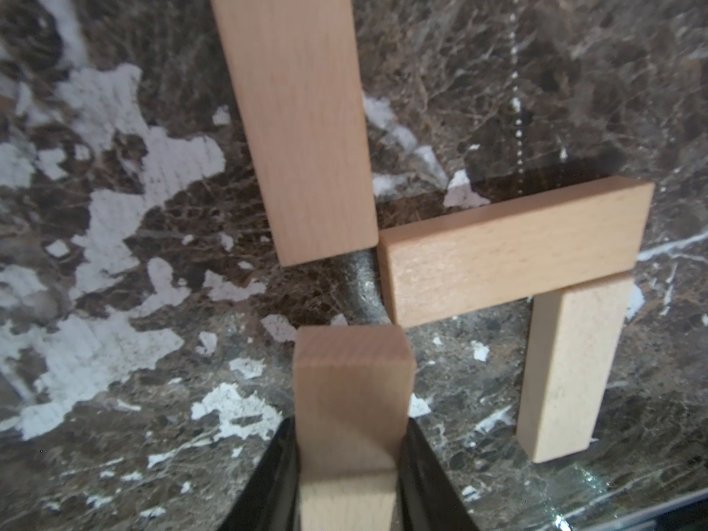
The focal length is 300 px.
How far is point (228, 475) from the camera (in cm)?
13.0
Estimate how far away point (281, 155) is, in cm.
7.3
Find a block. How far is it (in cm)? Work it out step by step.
Location: (461, 262)
Edge pixels: (508, 201), (530, 295)
Span in pixels = √((530 - 508)² + (295 - 201)²) = 97 px
Actual span ≈ 3.1 cm
Distance from the camera = focal length · actual span / span in pixels = 300 · 3.1 / 97 = 9.6 cm
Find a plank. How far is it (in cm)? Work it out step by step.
Location: (290, 43)
Edge pixels: (245, 134), (362, 107)
Span in pixels = √((362 - 245)² + (134 - 107)²) = 120 px
Actual span ≈ 2.8 cm
Distance from the camera = focal length · actual span / span in pixels = 300 · 2.8 / 120 = 7.0 cm
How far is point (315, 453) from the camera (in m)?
0.080
